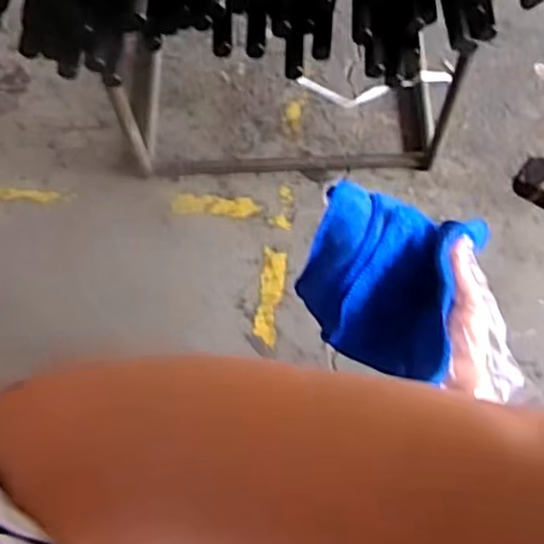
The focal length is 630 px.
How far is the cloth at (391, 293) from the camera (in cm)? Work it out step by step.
Endpoints: (411, 205), (362, 365)
True size ≈ 12.6 cm
Size in the image = √((411 - 362)² + (365 - 205)²) = 167 px
Depth = focal length · true size / size in the image = 630 · 12.6 / 167 = 47.5 cm
